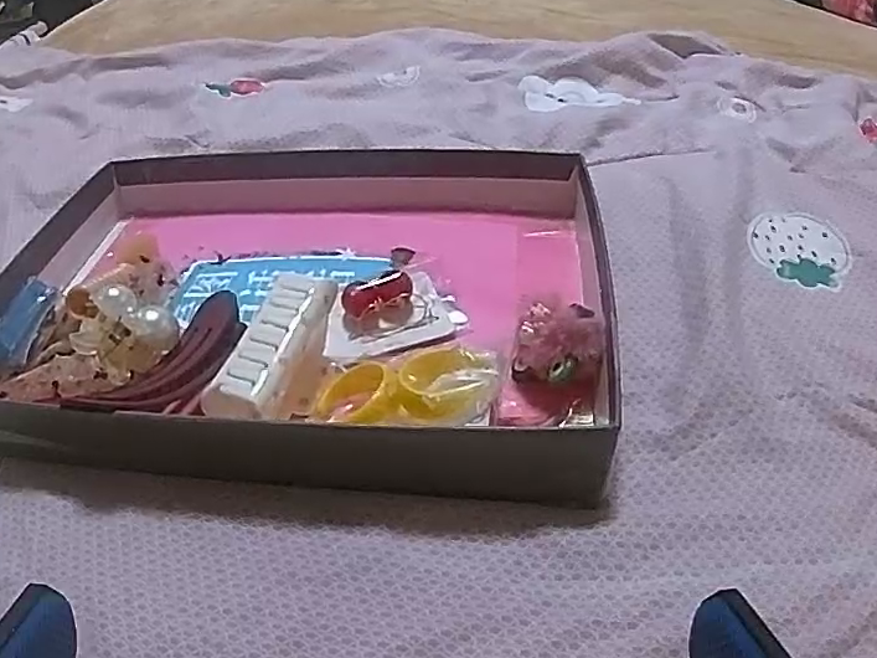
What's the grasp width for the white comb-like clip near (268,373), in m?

around 0.04 m

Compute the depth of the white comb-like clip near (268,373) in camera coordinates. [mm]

around 295 mm

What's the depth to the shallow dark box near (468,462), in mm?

around 270 mm

